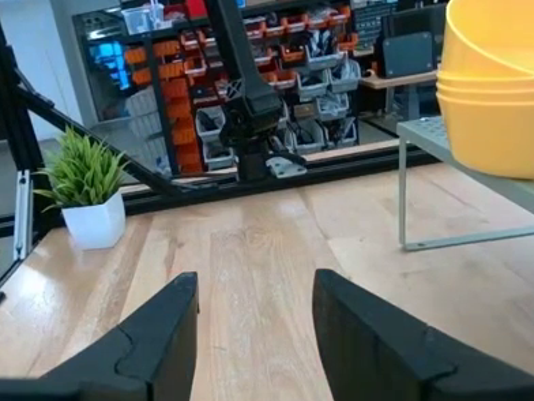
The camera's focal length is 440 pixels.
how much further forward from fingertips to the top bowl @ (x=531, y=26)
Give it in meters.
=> 0.206
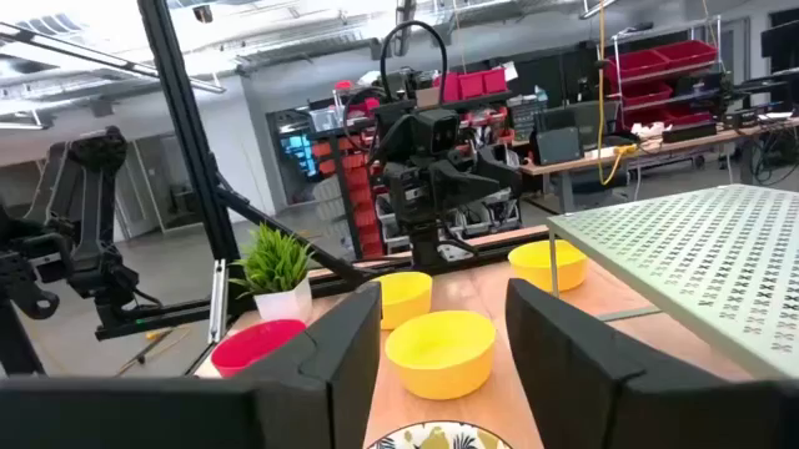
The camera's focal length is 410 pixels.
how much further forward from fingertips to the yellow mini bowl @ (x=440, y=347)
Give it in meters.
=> 0.292
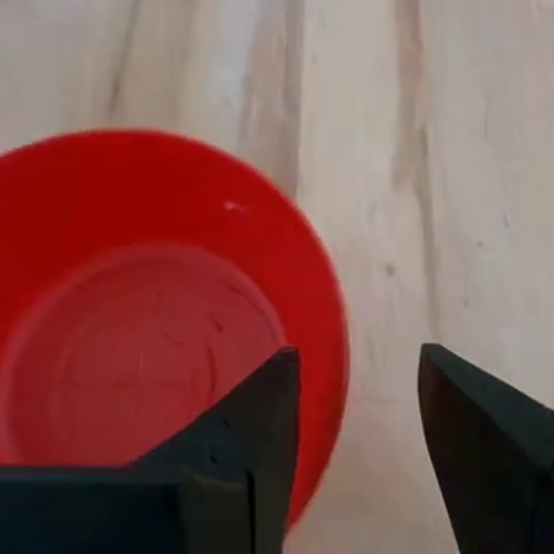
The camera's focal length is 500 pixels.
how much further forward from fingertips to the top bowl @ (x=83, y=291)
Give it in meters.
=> 0.055
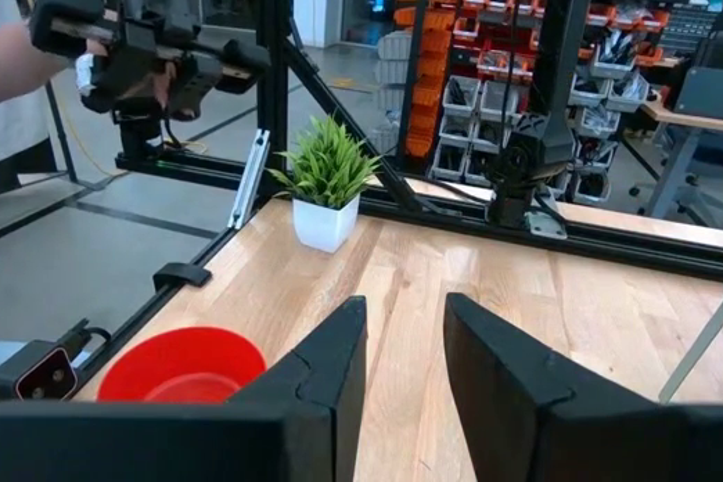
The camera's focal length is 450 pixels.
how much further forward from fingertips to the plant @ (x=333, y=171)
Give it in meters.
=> 0.414
